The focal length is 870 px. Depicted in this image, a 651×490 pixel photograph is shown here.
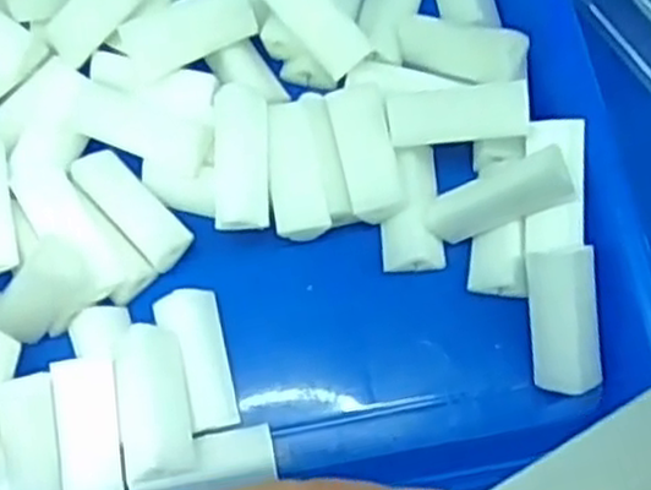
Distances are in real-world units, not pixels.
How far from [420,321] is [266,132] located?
8.2 centimetres

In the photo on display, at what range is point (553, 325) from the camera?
0.28 meters

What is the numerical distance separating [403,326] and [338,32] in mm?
104

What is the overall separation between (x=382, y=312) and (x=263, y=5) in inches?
4.47

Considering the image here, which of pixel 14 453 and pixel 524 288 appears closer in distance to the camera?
pixel 14 453

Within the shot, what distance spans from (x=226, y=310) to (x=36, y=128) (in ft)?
0.30

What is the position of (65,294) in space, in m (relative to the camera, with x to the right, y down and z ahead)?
(-0.081, 0.016, 0.271)

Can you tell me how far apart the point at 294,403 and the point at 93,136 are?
0.379 ft

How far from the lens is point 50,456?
0.26 m

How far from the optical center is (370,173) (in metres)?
0.29

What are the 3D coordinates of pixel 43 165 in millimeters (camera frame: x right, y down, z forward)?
(-96, -27, 293)

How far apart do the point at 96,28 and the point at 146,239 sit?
8.2cm

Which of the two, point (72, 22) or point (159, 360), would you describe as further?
point (72, 22)

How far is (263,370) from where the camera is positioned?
289 mm

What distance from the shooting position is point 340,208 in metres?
0.29

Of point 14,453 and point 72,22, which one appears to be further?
point 72,22

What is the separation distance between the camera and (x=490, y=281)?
0.29 metres

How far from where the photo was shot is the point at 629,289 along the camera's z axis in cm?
27.9

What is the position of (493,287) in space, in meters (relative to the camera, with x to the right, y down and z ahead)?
(0.056, 0.014, 0.295)

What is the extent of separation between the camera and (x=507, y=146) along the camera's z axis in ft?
0.99

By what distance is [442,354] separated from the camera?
0.29 meters
